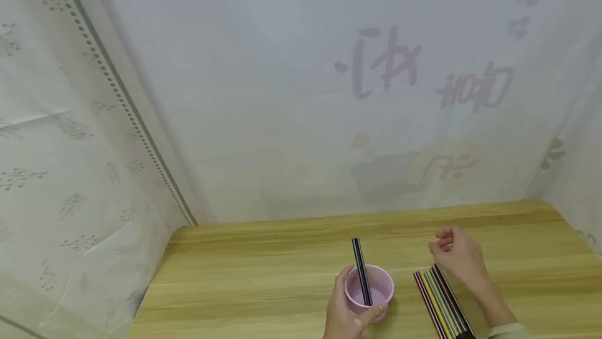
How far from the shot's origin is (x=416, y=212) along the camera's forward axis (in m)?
0.724

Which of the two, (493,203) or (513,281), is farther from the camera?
(493,203)

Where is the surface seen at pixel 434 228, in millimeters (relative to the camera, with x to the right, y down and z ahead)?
(326, 159, 675)

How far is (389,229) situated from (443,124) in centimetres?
29.5

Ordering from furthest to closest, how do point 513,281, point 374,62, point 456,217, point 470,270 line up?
point 456,217 > point 513,281 > point 374,62 > point 470,270

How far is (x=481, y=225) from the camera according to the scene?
26.36 inches

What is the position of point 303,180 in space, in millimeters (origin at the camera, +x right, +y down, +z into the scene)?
(6, 28, 651)

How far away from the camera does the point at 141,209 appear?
0.622m

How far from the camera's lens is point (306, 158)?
609 millimetres

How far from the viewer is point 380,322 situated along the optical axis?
0.538 meters

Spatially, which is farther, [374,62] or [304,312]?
[304,312]

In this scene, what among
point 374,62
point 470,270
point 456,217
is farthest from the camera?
point 456,217

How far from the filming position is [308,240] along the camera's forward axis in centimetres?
69.9

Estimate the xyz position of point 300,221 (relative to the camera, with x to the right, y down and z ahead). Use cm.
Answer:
(-0.1, 15.0, 75.1)

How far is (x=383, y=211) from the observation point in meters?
0.737

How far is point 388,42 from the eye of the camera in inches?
18.42

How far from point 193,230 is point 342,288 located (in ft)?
1.508

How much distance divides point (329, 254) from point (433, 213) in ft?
0.975

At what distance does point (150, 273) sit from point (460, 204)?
78.6cm

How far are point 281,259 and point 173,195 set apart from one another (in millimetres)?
308

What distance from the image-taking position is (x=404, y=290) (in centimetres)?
58.3

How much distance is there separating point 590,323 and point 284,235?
2.104ft

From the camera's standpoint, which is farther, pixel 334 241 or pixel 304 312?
pixel 334 241
